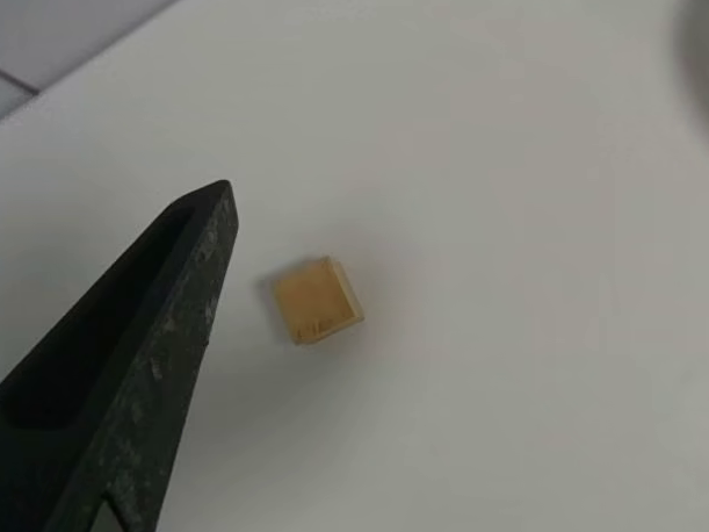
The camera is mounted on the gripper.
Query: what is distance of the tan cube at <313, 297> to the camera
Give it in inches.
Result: 11.1 in
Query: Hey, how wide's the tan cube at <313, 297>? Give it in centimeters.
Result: 2.8 cm
